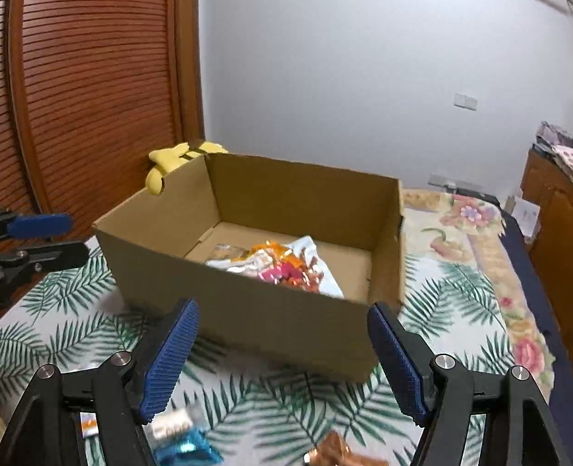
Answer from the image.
The depth of the leaf-print bedspread at (x=290, y=420) is 8.5 inches.
As far as I can tell, the spot at pixel (x=408, y=83) is 61.4 inches from the camera.
For the cardboard box at (x=263, y=318) versus the spot at pixel (x=420, y=81), closer to the camera is the cardboard box at (x=263, y=318).
From the viewpoint of this photo, the spot at pixel (x=294, y=111) is 76.1 inches away.
Measured from the camera, the spot at pixel (x=108, y=350) is 10.3 inches away.
Seen from the camera, the spot at pixel (x=413, y=136) lies at a depth of 68.7 inches.
